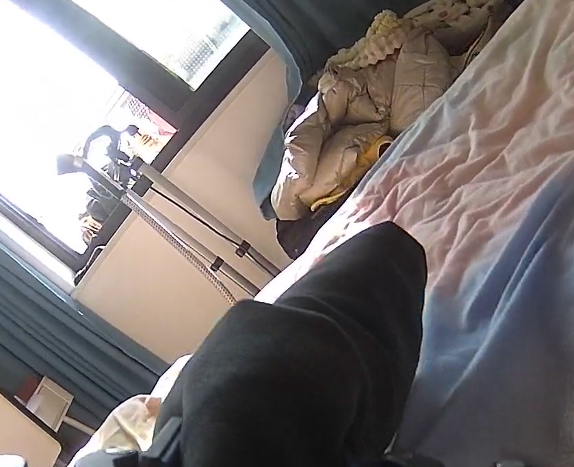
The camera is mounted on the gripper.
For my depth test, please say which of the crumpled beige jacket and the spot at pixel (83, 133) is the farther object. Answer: the spot at pixel (83, 133)
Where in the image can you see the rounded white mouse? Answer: no rounded white mouse visible
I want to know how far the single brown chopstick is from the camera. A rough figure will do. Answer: no single brown chopstick in this image
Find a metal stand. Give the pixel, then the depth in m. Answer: (180, 196), 1.5 meters
